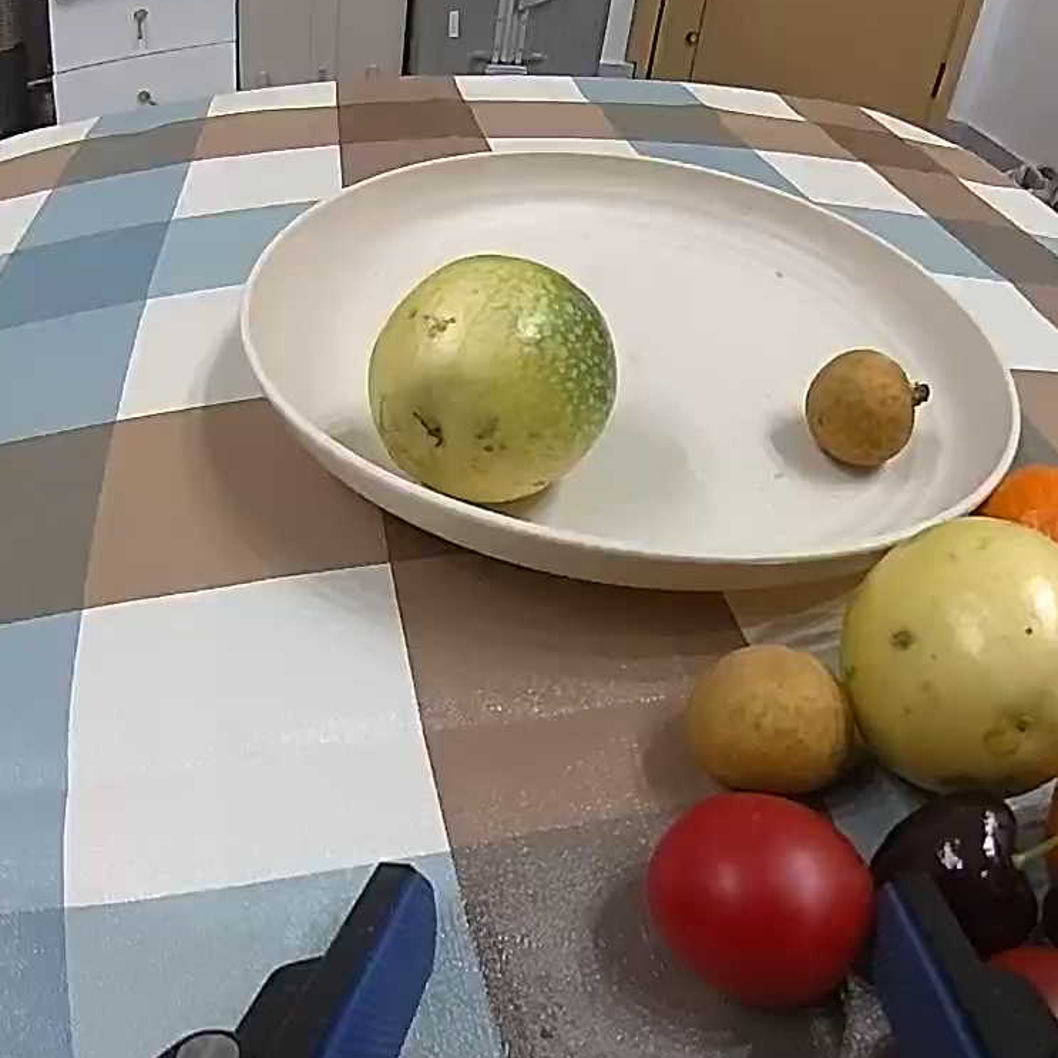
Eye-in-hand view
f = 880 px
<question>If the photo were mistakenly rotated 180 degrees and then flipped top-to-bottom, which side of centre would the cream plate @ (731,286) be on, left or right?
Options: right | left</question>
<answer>left</answer>
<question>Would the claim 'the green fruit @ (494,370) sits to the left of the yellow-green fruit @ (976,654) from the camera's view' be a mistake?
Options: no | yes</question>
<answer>no</answer>
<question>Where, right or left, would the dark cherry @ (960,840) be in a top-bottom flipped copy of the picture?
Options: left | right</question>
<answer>right</answer>
